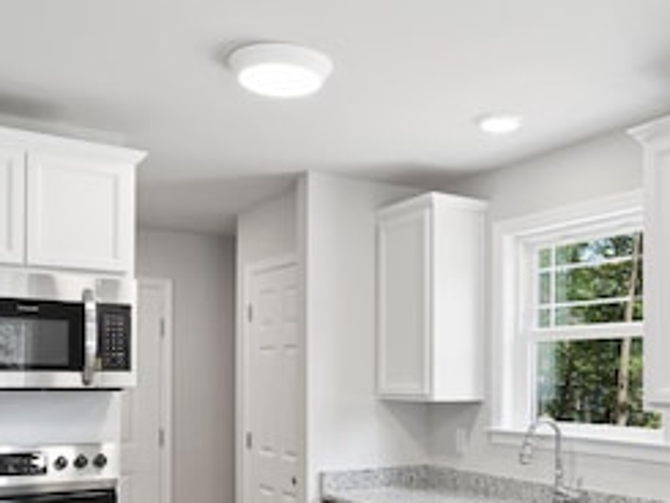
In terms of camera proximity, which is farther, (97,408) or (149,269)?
(149,269)

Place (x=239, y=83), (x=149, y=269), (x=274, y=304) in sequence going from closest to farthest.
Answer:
(x=239, y=83)
(x=274, y=304)
(x=149, y=269)

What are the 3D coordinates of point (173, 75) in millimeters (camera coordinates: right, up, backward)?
(-513, 550, -2833)

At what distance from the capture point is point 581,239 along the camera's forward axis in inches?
139

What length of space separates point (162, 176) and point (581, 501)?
8.09 ft

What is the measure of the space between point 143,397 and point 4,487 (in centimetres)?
229

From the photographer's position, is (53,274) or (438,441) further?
(438,441)

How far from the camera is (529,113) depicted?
3.11m

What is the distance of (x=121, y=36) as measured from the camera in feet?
8.36

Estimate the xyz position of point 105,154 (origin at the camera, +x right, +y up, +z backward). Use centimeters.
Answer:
(-83, 33, -317)

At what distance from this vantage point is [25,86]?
297 cm

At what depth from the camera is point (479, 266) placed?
12.6 feet

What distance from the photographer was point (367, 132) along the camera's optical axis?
3380 mm

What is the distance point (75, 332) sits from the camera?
3.00 meters

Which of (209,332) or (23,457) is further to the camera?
(209,332)

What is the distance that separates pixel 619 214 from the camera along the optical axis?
3288mm

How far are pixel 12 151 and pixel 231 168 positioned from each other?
1136 millimetres

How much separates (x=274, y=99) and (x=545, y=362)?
1.67m

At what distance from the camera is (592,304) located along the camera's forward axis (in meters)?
3.46

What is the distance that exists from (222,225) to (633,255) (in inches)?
110

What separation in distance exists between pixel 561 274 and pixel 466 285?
437mm

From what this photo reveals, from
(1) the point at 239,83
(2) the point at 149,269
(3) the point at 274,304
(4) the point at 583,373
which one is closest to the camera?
(1) the point at 239,83

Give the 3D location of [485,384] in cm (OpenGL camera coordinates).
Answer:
(71, -63, -376)
